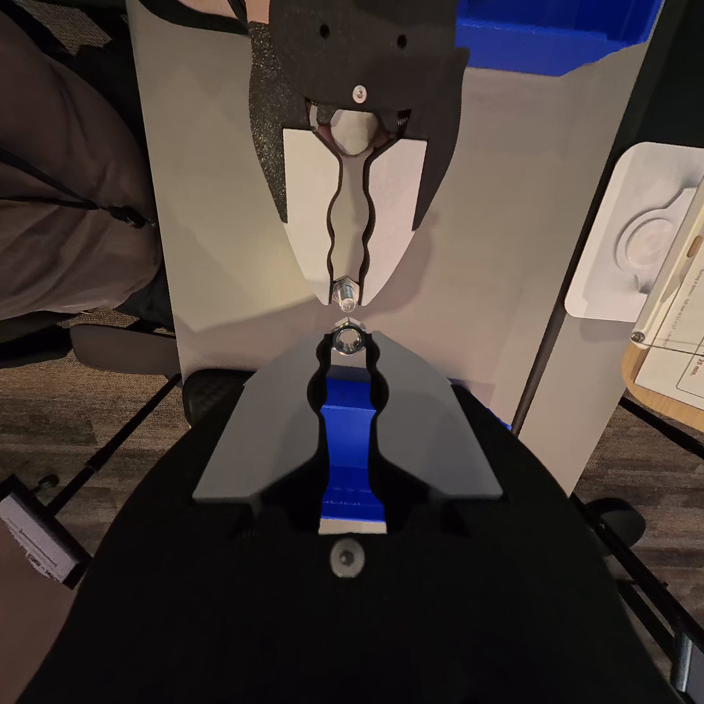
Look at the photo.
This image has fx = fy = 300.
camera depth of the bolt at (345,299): 16.4 centimeters.
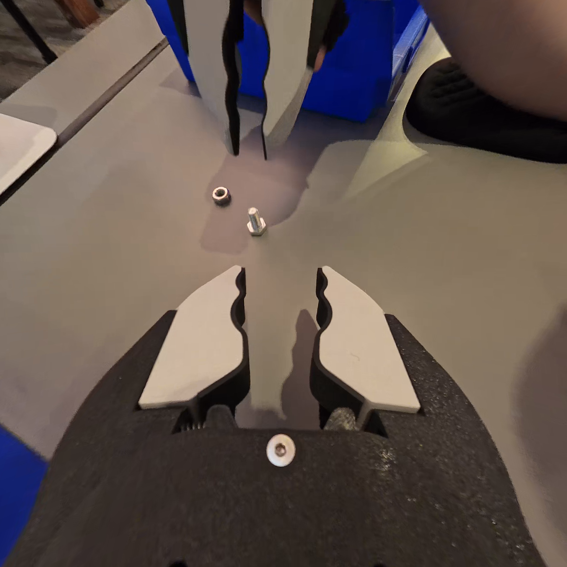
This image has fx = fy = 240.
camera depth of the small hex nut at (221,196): 24.4 centimeters.
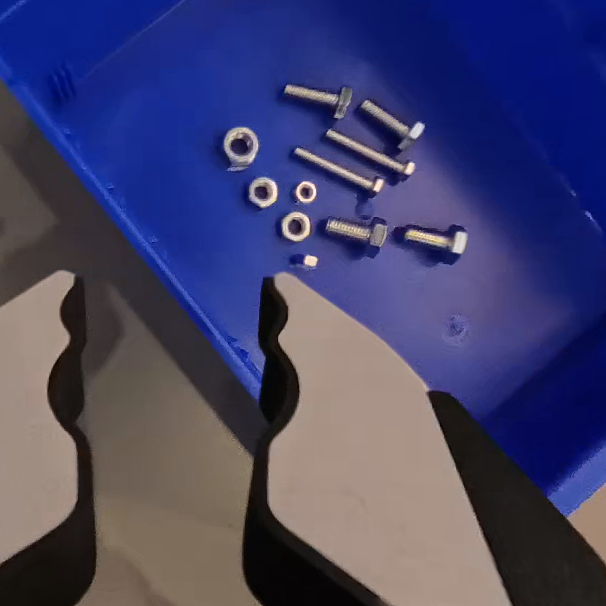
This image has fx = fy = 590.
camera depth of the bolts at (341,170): 28.6 centimeters.
